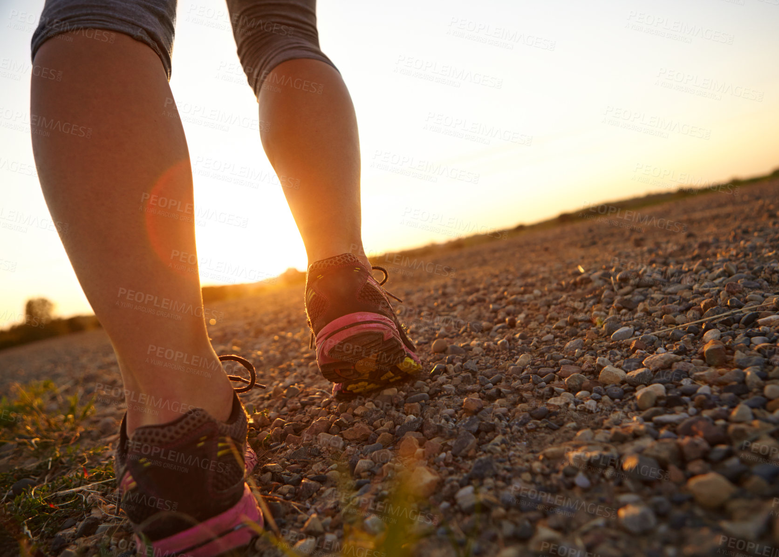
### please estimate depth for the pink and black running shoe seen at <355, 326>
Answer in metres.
Roughly 0.410 metres

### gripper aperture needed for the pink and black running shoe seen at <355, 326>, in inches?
Roughly 3.2 inches

